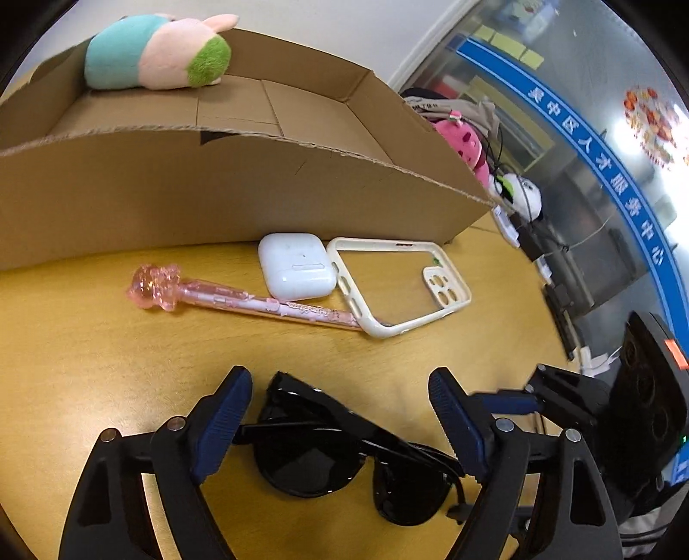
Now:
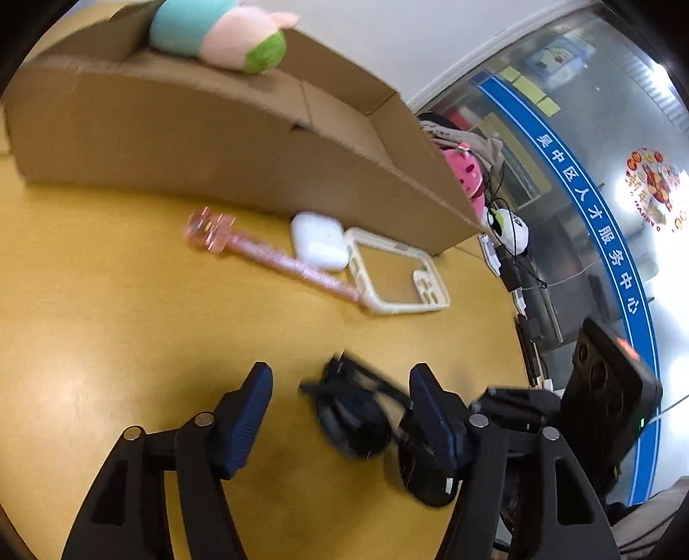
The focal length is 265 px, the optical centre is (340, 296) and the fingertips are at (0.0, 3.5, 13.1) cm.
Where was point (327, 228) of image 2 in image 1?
[300, 248]
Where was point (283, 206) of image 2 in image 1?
[243, 232]
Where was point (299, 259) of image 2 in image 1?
[271, 295]
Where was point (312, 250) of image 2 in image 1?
[287, 278]
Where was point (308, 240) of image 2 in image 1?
[279, 268]
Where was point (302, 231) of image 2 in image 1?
[271, 258]
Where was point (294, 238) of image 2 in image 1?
[263, 268]
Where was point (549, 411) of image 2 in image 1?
[597, 405]
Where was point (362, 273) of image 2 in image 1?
[355, 294]
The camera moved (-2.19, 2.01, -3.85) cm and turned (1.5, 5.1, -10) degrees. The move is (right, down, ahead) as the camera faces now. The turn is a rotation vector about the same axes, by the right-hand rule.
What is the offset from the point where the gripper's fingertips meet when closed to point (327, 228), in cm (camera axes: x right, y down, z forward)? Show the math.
Match in image 1: (300, 248)
Lens distortion: small
Without the rotation = (300, 248) rotated by (-1.5, -5.1, 10) degrees = (284, 246)
Parallax in x = 284 − 327 = -43 px
Pixels from centre = 284 − 340 = -56 px
Depth = (focal length × move right − pixels from centre × move ahead) / parallax = (265 × (-2.19) − (-56) × (-3.85)) / (-43) = (-580.35 − 215.6) / (-43) = -795.95 / (-43) = 18.5 cm
Right of the camera = (x − centre x) × depth / focal length = (327 − 340) × 18.5 / 265 = -0.9 cm
Down from the camera = (y − centre y) × depth / focal length = (228 − 296) × 18.5 / 265 = -4.7 cm
From the fingertips = (right, down, depth) − fingertips = (-0.9, -4.7, 18.5) − (0.0, 3.5, 13.1) = (-0.9, -8.2, 5.4) cm
Between the fingers? no
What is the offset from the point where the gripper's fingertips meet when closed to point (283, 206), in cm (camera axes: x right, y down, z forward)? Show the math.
Match in image 1: (243, 232)
Lens distortion: small
Without the rotation = (243, 232) rotated by (-1.5, -5.1, 10) degrees = (229, 219)
Parallax in x = 229 − 283 = -54 px
Pixels from centre = 229 − 340 = -111 px
Depth = (focal length × move right − pixels from centre × move ahead) / parallax = (265 × (-2.19) − (-111) × (-3.85)) / (-54) = (-580.35 − 427.35) / (-54) = -1007.7 / (-54) = 18.7 cm
Right of the camera ≈ -4.3 cm
Down from the camera ≈ -6.7 cm
From the fingertips = (right, down, depth) − fingertips = (-4.3, -6.7, 18.7) − (0.0, 3.5, 13.1) = (-4.3, -10.2, 5.6) cm
Between the fingers? no
